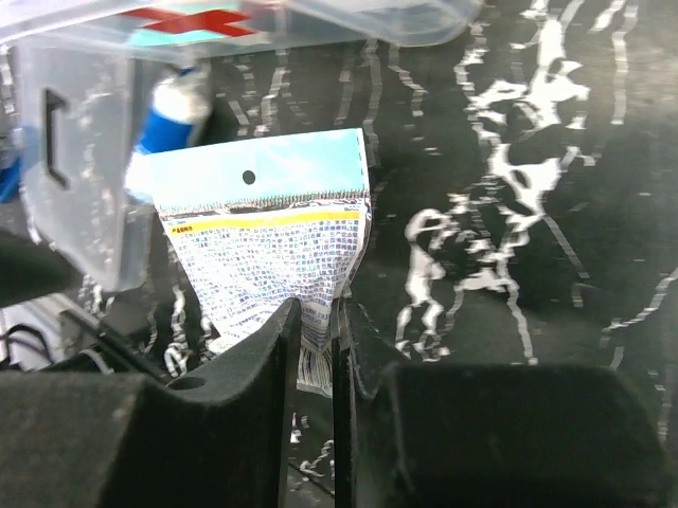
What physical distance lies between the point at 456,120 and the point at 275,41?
107mm

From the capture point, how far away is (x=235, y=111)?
0.258 m

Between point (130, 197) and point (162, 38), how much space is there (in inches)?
6.76

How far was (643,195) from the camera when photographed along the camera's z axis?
0.154 metres

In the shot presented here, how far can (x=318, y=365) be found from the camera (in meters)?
0.147

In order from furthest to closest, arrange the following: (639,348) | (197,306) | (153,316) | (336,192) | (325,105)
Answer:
(153,316) > (197,306) > (325,105) > (639,348) > (336,192)

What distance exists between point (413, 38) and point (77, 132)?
324 millimetres

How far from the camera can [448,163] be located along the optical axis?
0.192 m

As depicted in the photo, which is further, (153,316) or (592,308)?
(153,316)

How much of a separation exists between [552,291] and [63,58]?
41.7 cm

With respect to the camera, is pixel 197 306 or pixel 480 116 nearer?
pixel 480 116

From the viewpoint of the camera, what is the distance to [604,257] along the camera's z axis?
166mm

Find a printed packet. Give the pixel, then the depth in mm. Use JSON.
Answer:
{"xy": [265, 243], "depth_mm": 144}

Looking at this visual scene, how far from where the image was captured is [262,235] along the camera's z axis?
0.469 ft

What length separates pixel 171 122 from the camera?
250mm

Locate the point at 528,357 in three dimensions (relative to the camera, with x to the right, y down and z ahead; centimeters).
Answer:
(8.8, 4.6, 19.3)

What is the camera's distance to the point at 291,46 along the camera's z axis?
22.3 cm

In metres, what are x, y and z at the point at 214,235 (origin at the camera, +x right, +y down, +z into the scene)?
(-0.044, -0.008, 0.147)
